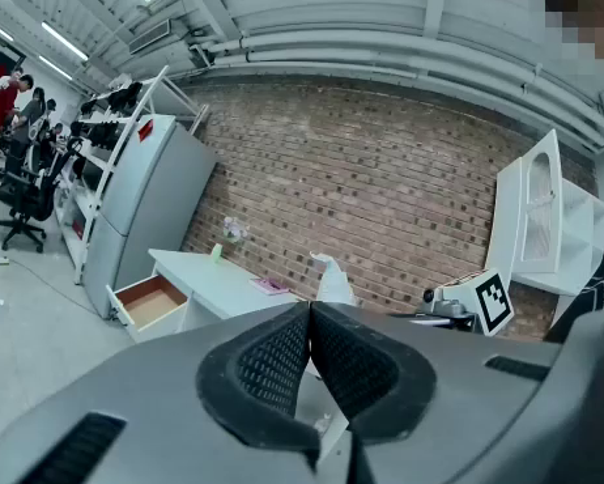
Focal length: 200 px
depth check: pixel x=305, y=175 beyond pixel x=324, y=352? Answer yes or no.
yes
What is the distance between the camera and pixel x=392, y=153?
about 1.27 m
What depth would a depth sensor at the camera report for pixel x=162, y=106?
about 1.62 m
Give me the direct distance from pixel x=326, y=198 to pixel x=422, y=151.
about 0.81 m
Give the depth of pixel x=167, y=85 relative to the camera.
about 1.31 m
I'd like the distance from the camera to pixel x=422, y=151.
about 1.20 m
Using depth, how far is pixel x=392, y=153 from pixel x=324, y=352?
about 1.50 m
